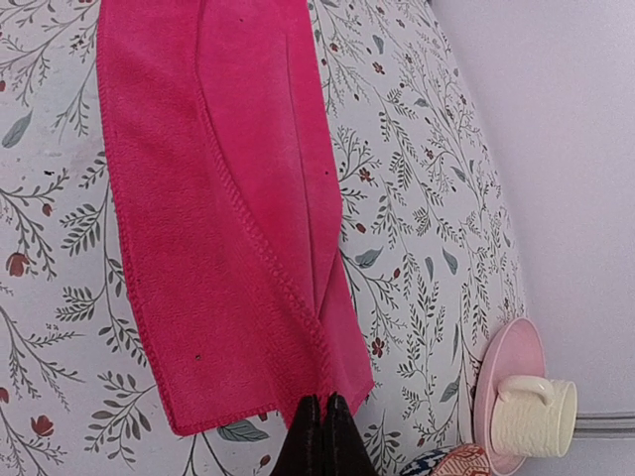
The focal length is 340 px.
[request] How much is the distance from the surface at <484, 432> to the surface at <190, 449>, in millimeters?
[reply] approx 283 millimeters
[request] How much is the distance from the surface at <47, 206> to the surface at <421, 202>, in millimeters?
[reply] approx 299 millimeters
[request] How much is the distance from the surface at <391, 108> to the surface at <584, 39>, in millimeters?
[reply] approx 346 millimeters
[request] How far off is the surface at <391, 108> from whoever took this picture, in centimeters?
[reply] Approximately 32.3 centimeters.
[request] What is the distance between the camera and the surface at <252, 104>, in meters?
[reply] Looks like 0.219 meters.
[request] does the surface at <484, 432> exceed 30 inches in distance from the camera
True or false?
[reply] false
